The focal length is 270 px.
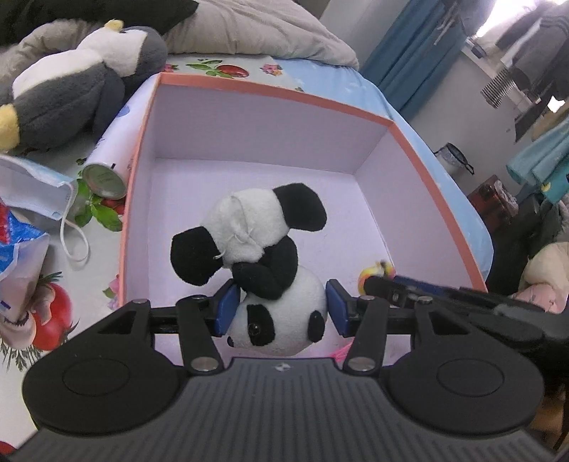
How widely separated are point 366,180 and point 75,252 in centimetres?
39.5

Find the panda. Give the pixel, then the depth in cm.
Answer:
[270, 277], 13.4 cm

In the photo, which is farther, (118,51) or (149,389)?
(118,51)

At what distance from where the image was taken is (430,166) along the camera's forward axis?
59.9 centimetres

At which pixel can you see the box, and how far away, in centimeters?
(270,96), 26.6 centimeters

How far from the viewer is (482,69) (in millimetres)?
1335

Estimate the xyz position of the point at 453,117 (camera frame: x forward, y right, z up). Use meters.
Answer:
(1.727, 1.386, 0.865)

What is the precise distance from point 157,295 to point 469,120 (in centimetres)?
229.4

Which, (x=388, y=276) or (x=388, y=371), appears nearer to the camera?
(x=388, y=371)

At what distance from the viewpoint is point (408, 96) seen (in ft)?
6.152

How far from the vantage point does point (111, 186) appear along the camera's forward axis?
0.234 m

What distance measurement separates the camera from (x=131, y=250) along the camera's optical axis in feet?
0.455

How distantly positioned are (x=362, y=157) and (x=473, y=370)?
37.2 centimetres

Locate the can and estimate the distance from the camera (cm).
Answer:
(105, 180), 22.7 cm

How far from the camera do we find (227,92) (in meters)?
0.247

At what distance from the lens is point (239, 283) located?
0.444 feet

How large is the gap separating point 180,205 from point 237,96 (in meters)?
0.133

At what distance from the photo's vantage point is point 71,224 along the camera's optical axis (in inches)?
8.22

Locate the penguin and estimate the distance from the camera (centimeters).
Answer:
(82, 82), 20.2 centimeters

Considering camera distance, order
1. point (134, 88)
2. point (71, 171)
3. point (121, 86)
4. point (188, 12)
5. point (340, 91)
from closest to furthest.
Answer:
point (71, 171) → point (121, 86) → point (134, 88) → point (188, 12) → point (340, 91)

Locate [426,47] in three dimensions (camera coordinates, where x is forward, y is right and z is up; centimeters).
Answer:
(151.0, 110.2, 136.6)
